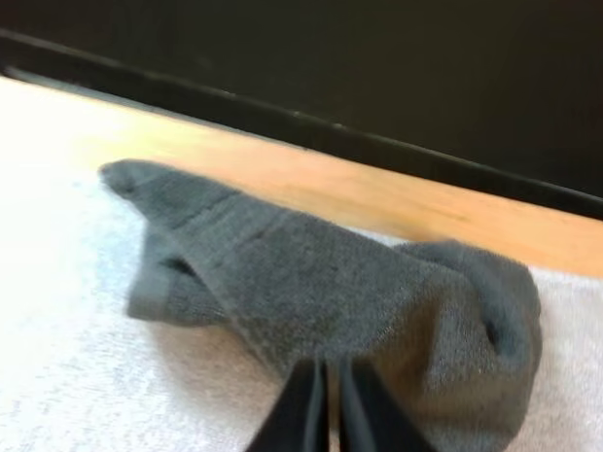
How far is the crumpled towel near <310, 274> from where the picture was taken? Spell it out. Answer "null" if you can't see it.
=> eleven inches
